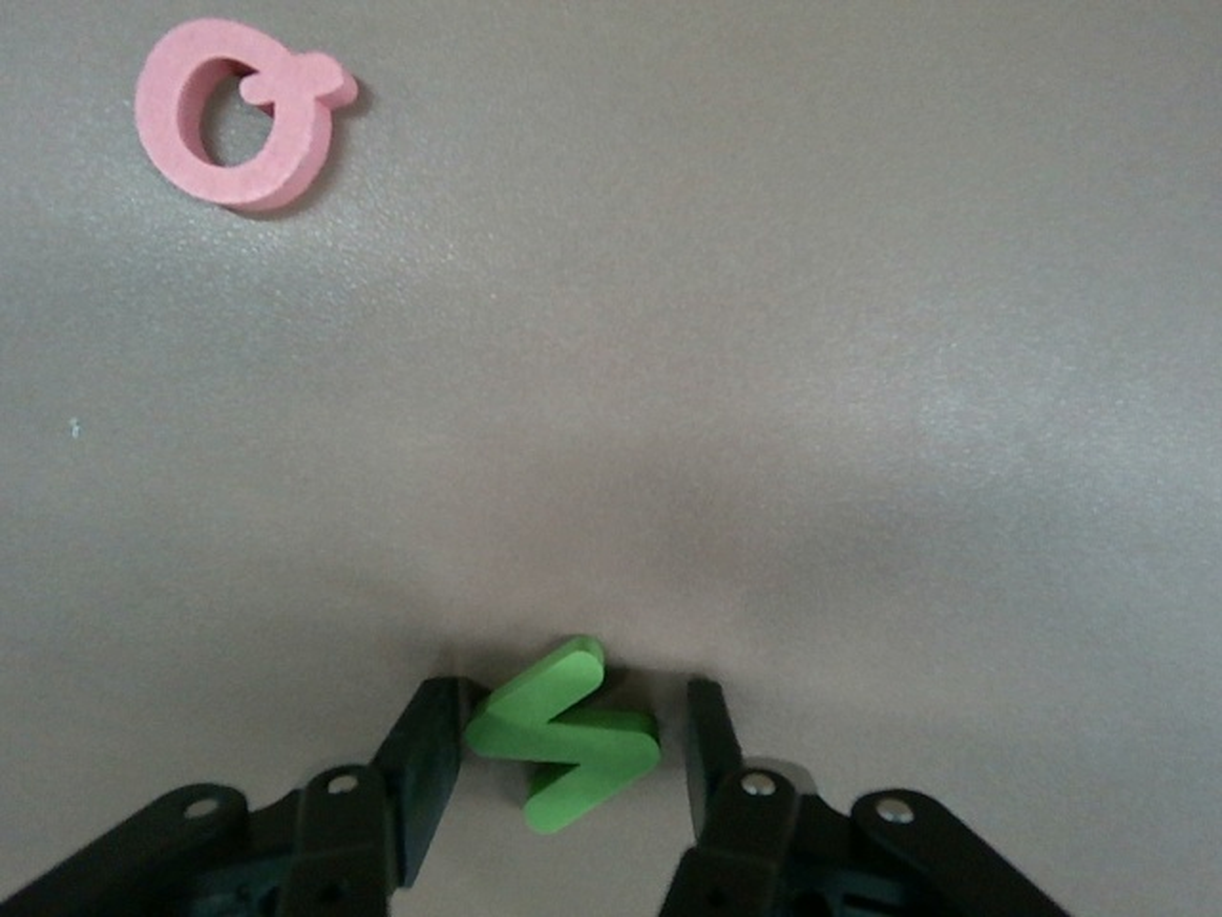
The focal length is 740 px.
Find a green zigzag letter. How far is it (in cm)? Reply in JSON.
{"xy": [564, 736], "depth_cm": 14.8}
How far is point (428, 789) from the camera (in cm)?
13.6
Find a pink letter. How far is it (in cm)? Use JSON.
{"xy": [235, 111], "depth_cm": 13.9}
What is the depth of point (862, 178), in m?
0.14
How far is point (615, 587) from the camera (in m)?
0.15
